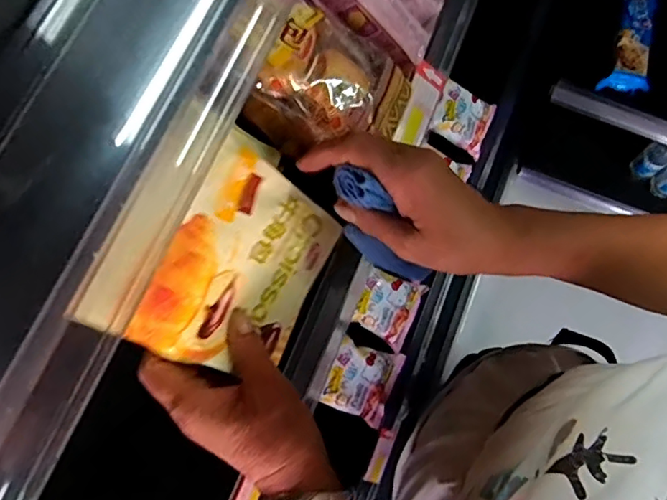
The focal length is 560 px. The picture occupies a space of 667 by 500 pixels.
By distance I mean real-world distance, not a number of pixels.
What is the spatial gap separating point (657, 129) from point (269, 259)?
1076mm

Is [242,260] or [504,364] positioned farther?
[504,364]

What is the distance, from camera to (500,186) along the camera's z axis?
1.56m

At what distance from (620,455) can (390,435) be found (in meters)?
0.81

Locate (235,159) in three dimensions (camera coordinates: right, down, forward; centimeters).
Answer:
(-6.3, -6.1, 37.6)

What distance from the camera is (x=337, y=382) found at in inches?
38.39

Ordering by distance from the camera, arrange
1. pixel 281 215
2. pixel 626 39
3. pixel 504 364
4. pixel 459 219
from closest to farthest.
pixel 459 219
pixel 281 215
pixel 504 364
pixel 626 39

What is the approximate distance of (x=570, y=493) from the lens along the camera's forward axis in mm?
268

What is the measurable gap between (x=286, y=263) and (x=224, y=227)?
6.5 cm

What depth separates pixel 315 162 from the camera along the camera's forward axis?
1.274ft

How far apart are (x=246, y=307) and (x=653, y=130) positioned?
109.6 cm

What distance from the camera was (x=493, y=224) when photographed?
0.37 metres

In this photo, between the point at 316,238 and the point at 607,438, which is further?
the point at 316,238

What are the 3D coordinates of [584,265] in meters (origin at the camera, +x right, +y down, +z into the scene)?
(0.180, 0.011, 0.381)

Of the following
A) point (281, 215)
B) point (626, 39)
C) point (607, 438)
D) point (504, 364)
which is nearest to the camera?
point (607, 438)

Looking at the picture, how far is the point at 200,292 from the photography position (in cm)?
37.2

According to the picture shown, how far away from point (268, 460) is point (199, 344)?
0.283 feet

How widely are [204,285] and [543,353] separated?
33.5 centimetres

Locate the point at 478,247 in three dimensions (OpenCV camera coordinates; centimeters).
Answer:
(9.8, -0.2, 36.9)

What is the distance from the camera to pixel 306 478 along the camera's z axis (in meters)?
0.37

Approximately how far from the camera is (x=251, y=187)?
15.32 inches

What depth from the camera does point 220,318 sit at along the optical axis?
39.6cm

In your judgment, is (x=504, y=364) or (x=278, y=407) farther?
(x=504, y=364)
